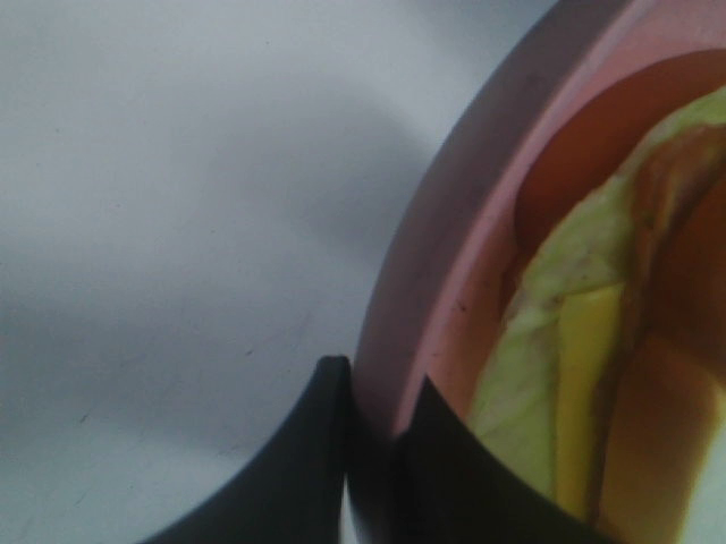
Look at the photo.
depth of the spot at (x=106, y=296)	25.0 centimetres.
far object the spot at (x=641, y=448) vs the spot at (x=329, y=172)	The spot at (x=329, y=172).
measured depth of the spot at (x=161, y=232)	25.6 centimetres.
